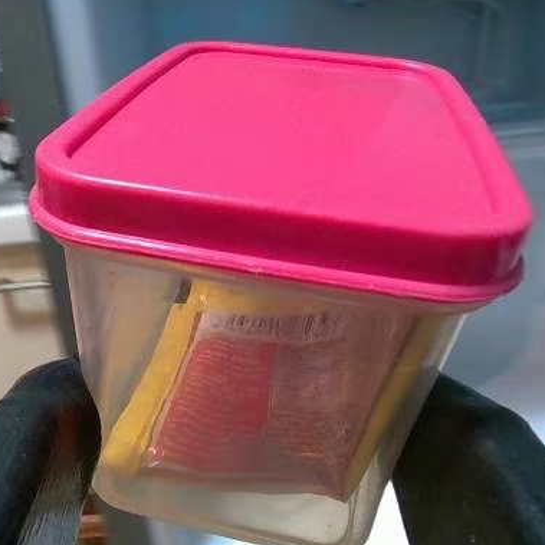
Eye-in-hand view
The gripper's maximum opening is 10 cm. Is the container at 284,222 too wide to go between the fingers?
No
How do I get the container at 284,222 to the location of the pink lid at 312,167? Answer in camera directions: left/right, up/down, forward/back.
Right 0.6 cm; up 0.9 cm; forward 1.2 cm
